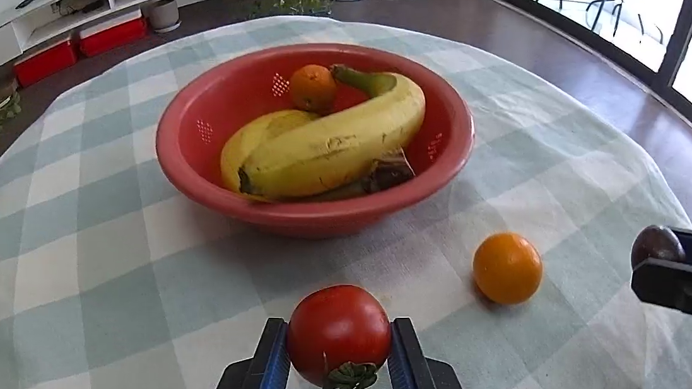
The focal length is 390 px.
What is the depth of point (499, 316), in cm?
19.7
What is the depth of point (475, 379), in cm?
17.5
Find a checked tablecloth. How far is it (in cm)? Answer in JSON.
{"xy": [96, 238], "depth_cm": 22.8}
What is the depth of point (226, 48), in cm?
41.2
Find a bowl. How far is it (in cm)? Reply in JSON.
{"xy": [315, 205], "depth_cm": 17.2}
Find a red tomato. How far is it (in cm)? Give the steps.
Position in the image: (339, 332)
Opposite edges: (313, 384), (365, 290)
Apparent span = √((365 - 313)² + (384 - 290)²) = 107 px
Physical span ≈ 3.1 cm
Depth = focal length × physical span / apparent span = 390 × 3.1 / 107 = 11.3 cm
